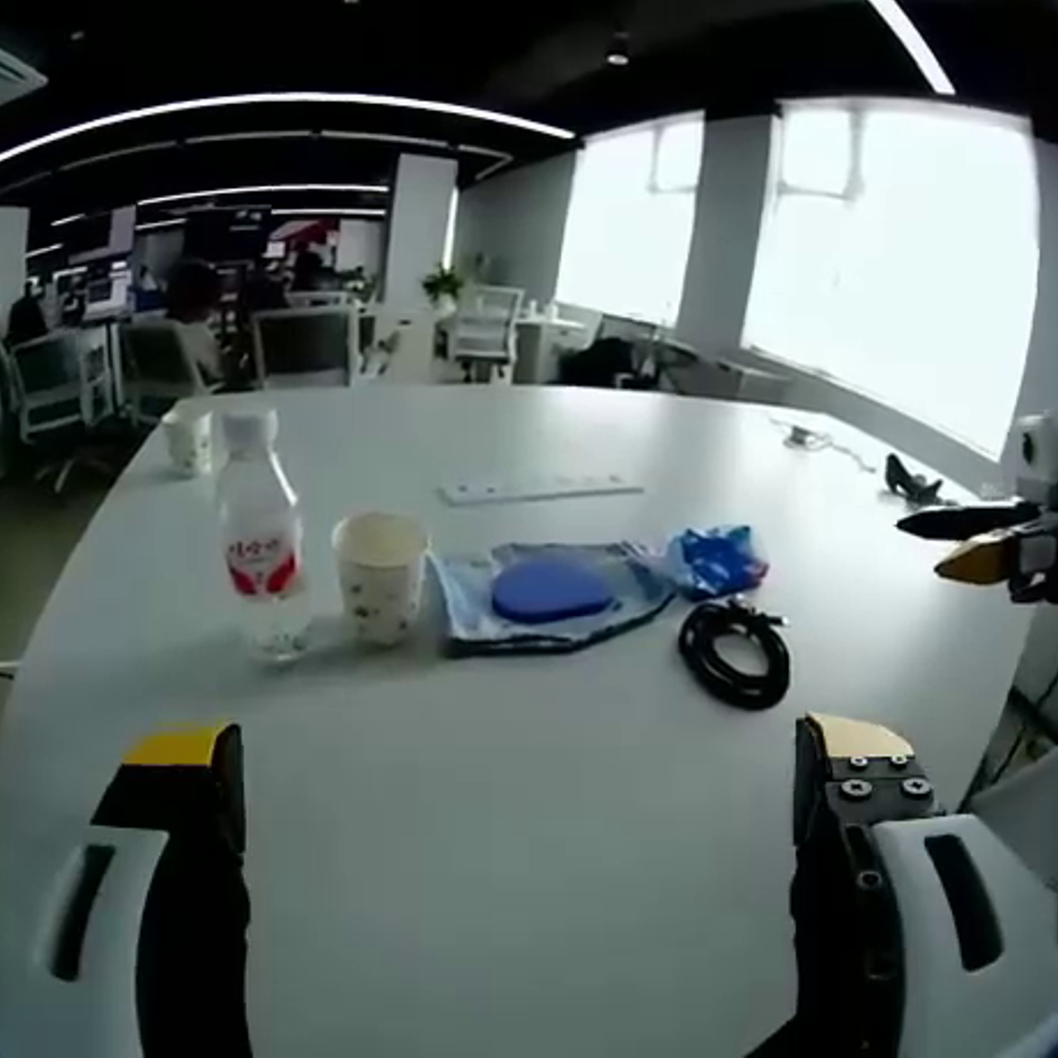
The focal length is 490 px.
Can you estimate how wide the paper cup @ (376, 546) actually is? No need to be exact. 54 mm
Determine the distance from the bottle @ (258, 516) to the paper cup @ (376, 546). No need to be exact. 108 mm
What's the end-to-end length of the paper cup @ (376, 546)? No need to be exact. 96 mm
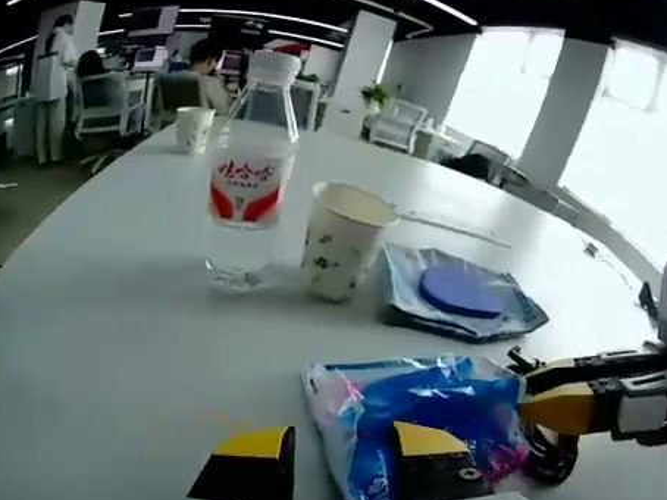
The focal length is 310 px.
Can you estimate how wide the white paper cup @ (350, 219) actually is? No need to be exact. 55 mm
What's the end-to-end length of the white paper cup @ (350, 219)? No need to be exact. 96 mm
